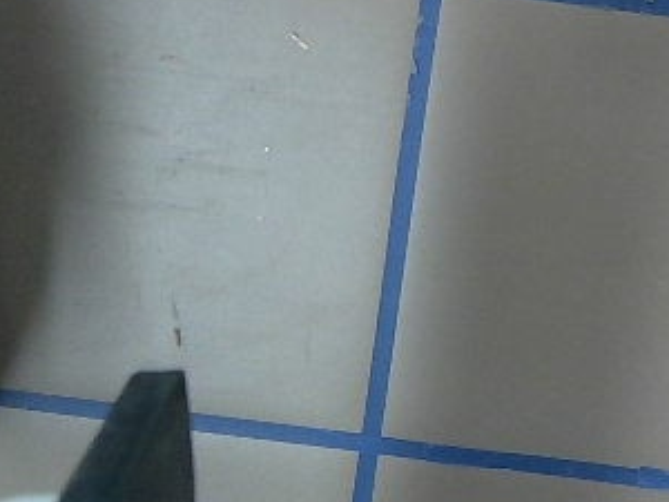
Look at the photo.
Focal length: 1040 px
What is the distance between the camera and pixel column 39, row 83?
~49.8 cm.
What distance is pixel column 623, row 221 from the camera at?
~49.0 cm.
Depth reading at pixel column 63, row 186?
~51.2 cm.
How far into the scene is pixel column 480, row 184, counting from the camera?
~49.1 cm.
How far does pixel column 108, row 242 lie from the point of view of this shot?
~51.8 cm.
